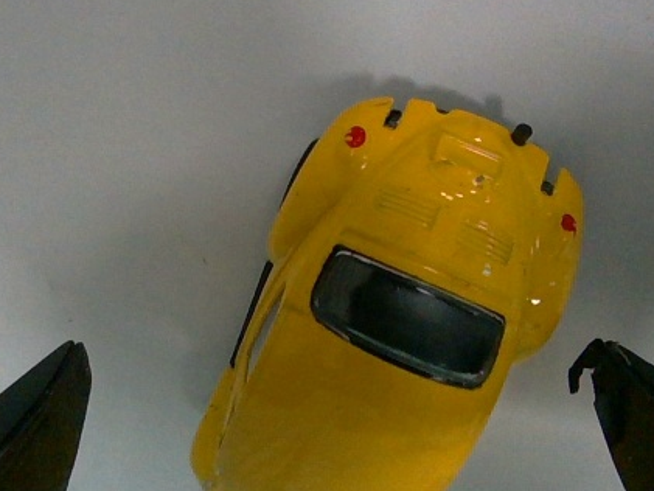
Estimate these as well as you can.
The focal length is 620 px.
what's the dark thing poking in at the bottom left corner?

it looks like one of the gripper's own fingers.

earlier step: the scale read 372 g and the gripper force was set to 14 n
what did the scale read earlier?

372 g

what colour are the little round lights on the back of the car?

red

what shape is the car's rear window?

it's a wide rectangle with rounded corners.

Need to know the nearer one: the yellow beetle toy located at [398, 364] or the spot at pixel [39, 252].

yellow beetle toy located at [398, 364]

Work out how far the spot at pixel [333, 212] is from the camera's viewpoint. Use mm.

89

